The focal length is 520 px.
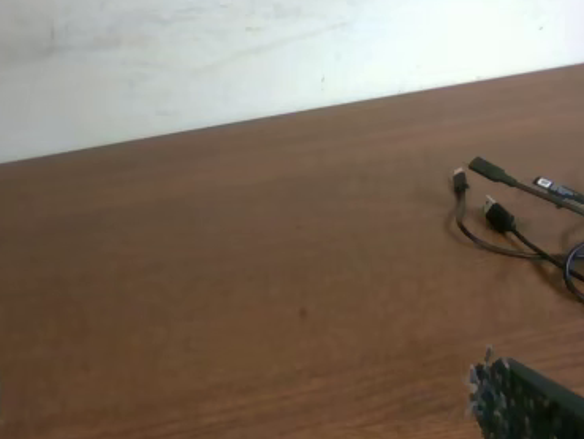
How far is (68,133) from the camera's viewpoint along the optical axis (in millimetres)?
599

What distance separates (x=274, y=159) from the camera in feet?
1.742

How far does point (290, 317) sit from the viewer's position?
34.4 cm

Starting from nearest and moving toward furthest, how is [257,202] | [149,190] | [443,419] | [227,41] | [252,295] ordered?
[443,419], [252,295], [257,202], [149,190], [227,41]

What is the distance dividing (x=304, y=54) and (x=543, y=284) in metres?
0.371

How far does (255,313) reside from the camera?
351mm

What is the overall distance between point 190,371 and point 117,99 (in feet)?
1.272

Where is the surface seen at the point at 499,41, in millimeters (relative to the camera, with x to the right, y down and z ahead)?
(247, -213, 629)

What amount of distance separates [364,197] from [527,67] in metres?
0.346

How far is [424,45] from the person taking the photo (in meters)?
0.616

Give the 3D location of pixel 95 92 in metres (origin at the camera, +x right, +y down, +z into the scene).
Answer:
(-0.230, -0.148, 0.578)

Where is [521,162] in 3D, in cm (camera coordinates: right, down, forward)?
(20.4, -5.1, 47.7)

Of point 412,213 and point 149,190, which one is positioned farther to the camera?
point 149,190

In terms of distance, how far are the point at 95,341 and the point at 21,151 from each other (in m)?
0.367

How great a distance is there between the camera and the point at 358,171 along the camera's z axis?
492 millimetres

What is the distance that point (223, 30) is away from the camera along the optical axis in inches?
22.28

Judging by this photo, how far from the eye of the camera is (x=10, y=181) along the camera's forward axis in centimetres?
55.2

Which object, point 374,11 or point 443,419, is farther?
point 374,11

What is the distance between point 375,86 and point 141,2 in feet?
0.955

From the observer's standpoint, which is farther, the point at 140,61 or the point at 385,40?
the point at 385,40

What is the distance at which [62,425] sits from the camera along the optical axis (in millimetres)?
288

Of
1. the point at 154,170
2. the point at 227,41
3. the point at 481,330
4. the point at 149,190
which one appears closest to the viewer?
the point at 481,330

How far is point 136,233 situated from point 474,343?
281mm
